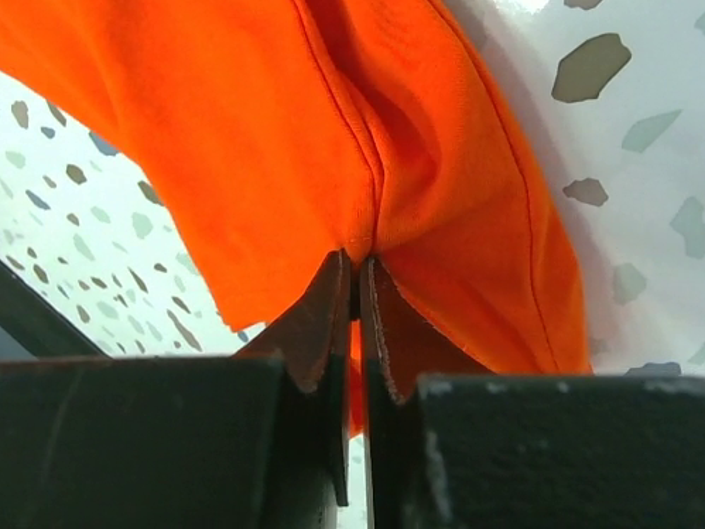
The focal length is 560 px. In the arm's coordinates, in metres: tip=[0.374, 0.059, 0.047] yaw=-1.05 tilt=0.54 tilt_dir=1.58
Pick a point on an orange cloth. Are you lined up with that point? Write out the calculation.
Orange cloth: pixel (211, 4)
Spot straight below the gripper: (413, 191)
Error right in the picture ≈ -0.054 m
Error up in the picture ≈ 0.056 m
Picture right, in the arm's axes = (cos(yaw), sin(yaw)) = (cos(-1.05), sin(-1.05)) = (0.498, -0.867)
Picture up, in the arm's axes = (-sin(yaw), cos(yaw)) = (0.867, 0.498)
Move = error right * picture right + error up * picture up = -0.054 * (0.498, -0.867) + 0.056 * (0.867, 0.498) = (0.022, 0.075) m
Goal = tip + move = (0.374, 0.059) + (0.022, 0.075) = (0.396, 0.134) m
Length of the move = sqrt(0.022^2 + 0.075^2) = 0.078 m
Lined up (within 0.02 m)? 0.078 >= 0.02, so no
